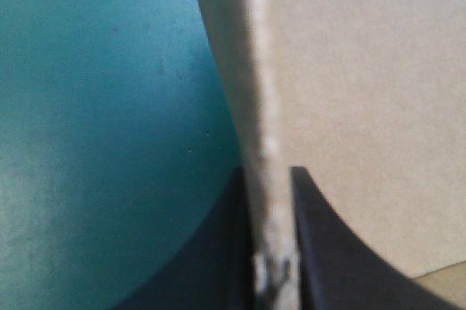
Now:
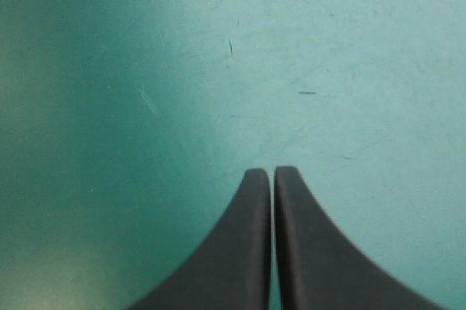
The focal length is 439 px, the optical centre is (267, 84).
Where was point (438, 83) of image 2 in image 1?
out of view
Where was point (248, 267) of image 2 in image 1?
on the gripper
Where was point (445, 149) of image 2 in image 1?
out of view
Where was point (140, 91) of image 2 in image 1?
out of view
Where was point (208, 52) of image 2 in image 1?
out of view
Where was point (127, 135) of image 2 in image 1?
out of view
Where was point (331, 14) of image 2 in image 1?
out of view
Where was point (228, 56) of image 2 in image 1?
out of view
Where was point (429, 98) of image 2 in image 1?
out of view
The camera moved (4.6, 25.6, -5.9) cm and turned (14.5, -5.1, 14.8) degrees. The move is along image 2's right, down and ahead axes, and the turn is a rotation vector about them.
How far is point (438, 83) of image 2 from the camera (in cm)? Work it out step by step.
Same point in image 1: out of view, so can't triangulate
Estimated depth ≈ 24.7 cm
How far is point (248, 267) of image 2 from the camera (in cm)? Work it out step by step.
Same point in image 1: it moves with the camera, so can't triangulate
Estimated depth ≈ 7.2 cm
